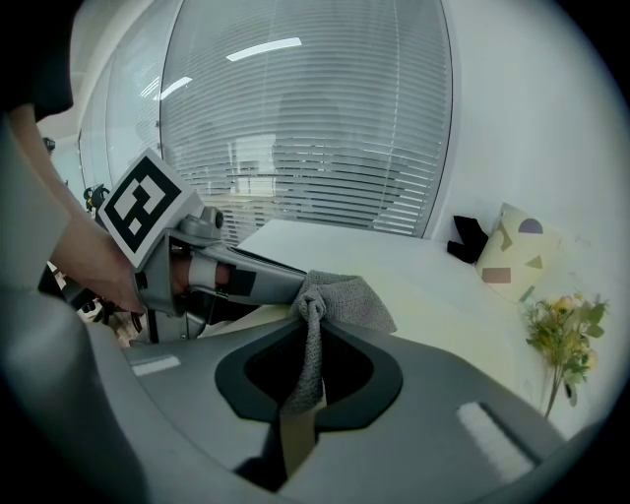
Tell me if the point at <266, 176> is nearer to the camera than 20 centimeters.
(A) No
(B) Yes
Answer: A
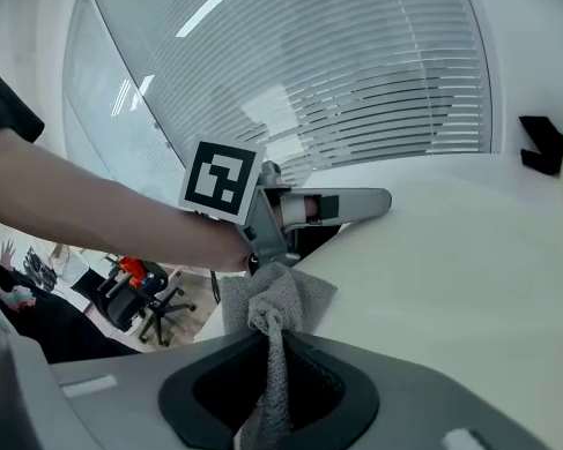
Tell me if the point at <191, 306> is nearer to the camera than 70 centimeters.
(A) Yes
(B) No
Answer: B
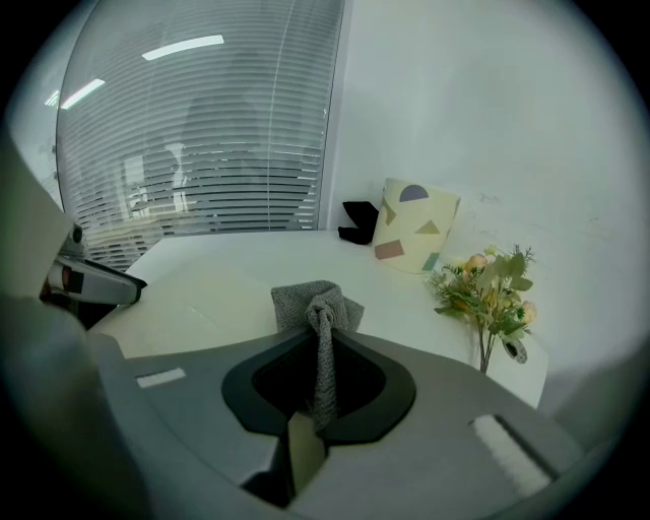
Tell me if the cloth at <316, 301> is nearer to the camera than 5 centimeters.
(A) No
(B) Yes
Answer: A
